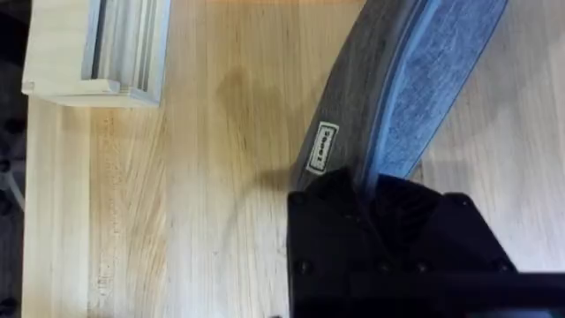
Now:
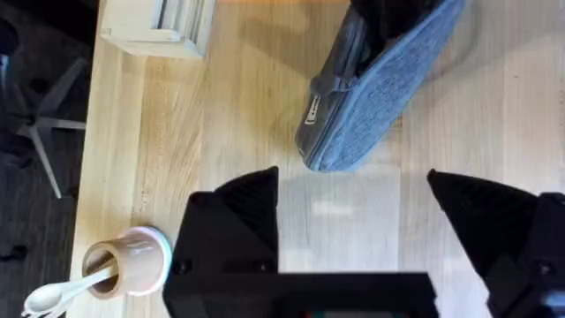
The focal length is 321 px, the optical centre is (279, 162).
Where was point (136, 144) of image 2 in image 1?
[86, 220]
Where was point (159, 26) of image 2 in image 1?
[93, 76]
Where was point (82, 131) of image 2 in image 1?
hidden
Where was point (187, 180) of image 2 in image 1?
[152, 263]
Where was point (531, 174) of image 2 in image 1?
out of view
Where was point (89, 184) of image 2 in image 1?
[34, 274]
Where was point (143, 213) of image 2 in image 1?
[101, 309]
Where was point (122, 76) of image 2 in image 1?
[63, 135]
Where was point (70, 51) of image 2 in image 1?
hidden
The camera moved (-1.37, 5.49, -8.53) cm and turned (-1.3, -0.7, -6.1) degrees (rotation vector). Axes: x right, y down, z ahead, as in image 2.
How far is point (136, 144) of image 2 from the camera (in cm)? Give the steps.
Same point in image 1: (86, 220)
Lens distortion: small
With the camera's turn undone = (86, 220) rotated by (1.3, 0.7, 6.1) degrees = (87, 192)
Shift in x = 87 - 136 = -49 px
Pixels from centre = 87 - 279 = -192 px
Depth = (focal length · move right - pixels from centre · move ahead) / shift = (321 · (-1.37) - (-192) · (-8.53)) / (-49) = (-439.77 - 1637.76) / (-49) = -2077.53 / (-49) = 42.4 cm
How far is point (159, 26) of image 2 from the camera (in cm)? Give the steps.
Same point in image 1: (93, 76)
Lens distortion: small
With the camera's turn undone = (93, 76) rotated by (1.3, 0.7, 6.1) degrees = (107, 50)
Shift in x = 107 - 159 = -52 px
Pixels from centre = 107 - 279 = -172 px
Depth = (focal length · move right - pixels from centre · move ahead) / shift = (321 · (-1.37) - (-172) · (-8.53)) / (-52) = (-439.77 - 1467.16) / (-52) = -1906.93 / (-52) = 36.7 cm
